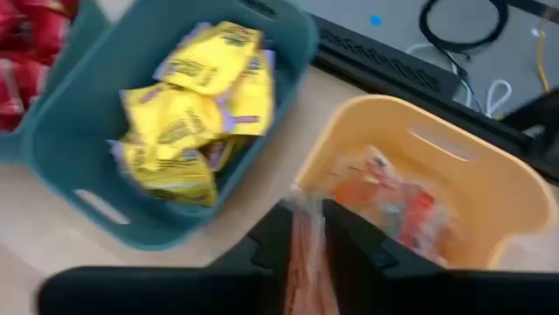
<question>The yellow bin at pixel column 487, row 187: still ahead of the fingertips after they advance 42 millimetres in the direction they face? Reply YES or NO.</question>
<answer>YES</answer>
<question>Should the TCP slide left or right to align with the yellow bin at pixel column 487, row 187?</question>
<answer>right</answer>
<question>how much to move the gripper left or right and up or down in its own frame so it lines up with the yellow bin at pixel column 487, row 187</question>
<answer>right by 132 millimetres and down by 30 millimetres</answer>
